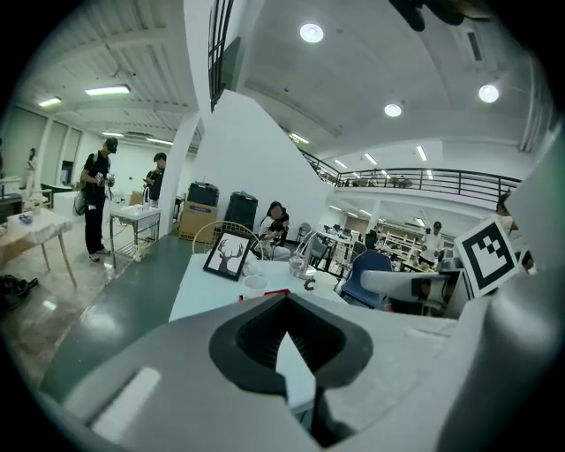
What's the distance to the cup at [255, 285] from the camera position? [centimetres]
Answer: about 38.3 centimetres
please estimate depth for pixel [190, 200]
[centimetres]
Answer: about 211.7 centimetres
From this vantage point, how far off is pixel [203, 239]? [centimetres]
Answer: about 222.0 centimetres
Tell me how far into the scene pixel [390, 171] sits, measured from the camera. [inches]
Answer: about 150.5 inches
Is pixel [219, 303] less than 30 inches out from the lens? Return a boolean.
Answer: true
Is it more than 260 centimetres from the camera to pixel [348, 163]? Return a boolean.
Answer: true
